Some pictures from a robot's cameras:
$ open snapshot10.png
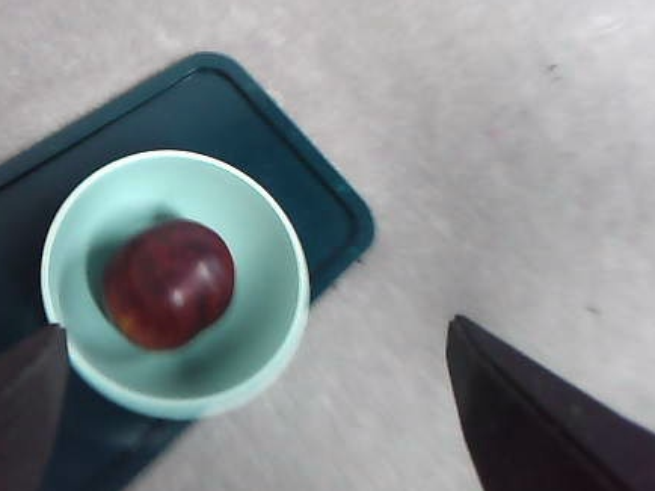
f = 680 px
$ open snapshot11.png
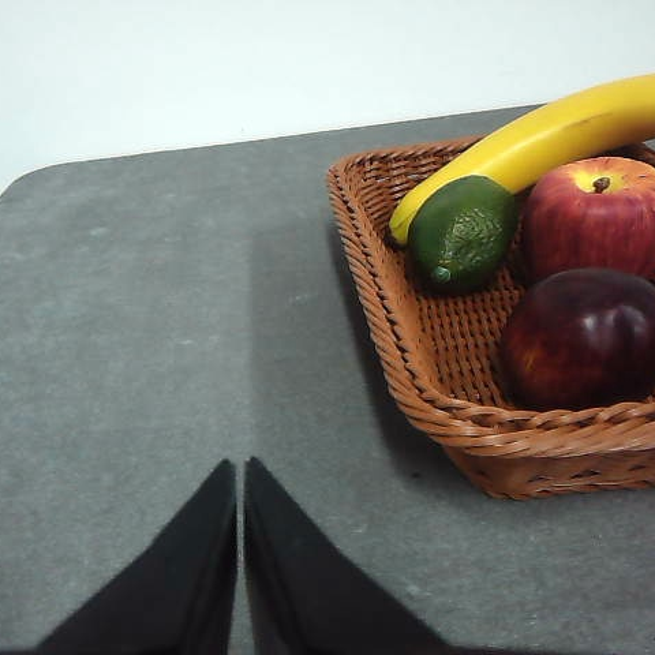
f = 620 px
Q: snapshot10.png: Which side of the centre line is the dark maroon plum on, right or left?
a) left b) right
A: a
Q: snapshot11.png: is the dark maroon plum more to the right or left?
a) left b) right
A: b
